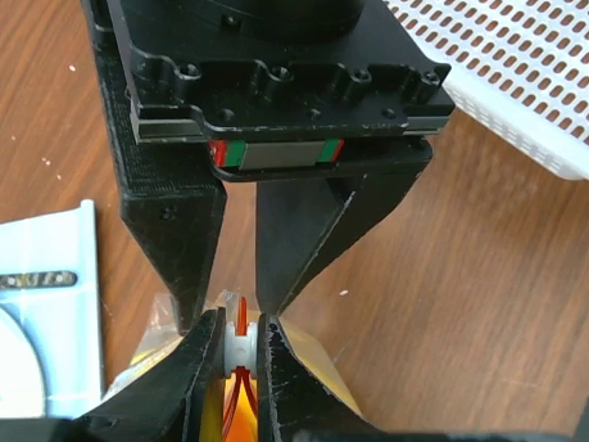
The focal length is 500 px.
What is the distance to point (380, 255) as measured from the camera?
0.355 m

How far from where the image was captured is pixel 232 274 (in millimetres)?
373

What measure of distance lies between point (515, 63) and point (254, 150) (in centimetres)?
31.7

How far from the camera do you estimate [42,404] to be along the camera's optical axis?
366mm

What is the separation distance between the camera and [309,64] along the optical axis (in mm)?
114

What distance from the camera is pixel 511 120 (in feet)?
0.827

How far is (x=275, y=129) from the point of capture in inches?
4.18

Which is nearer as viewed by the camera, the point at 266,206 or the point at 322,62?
the point at 322,62

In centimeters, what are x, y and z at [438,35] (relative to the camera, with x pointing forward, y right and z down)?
(38.4, 10.7, -13.8)

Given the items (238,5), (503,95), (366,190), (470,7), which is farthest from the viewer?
(470,7)

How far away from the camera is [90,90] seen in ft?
1.473

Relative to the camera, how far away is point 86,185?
423 millimetres

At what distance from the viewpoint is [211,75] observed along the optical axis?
10.6 centimetres

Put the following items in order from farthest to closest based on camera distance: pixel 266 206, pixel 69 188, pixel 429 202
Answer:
pixel 69 188 > pixel 429 202 > pixel 266 206

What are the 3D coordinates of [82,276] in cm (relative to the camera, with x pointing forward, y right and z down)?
(39.3, -17.1, 4.5)

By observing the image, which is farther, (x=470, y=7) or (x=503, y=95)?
(x=470, y=7)

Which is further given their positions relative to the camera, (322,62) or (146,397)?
(322,62)

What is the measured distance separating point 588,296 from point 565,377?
0.053 metres

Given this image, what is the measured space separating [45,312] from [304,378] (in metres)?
0.366

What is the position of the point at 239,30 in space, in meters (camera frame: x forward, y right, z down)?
(0.112, -0.012, -0.042)

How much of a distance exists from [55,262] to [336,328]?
9.41 inches

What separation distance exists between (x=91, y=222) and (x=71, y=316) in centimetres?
7.7

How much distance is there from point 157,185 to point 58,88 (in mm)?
411
